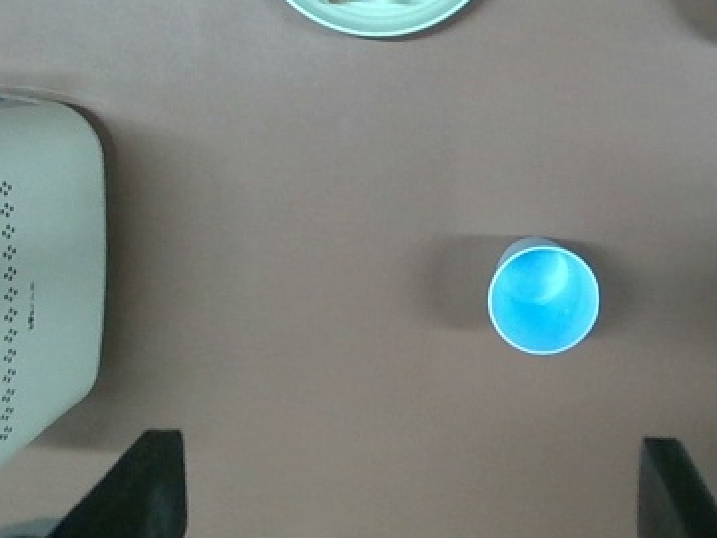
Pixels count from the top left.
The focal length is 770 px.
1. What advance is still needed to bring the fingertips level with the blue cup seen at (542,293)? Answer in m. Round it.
Approx. 0.44 m
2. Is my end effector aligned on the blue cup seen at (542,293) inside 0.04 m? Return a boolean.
False
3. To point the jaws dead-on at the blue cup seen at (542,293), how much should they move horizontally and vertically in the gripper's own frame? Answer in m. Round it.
0.07 m right, then 0.06 m down
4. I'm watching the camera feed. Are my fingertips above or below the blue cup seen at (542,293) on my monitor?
Below
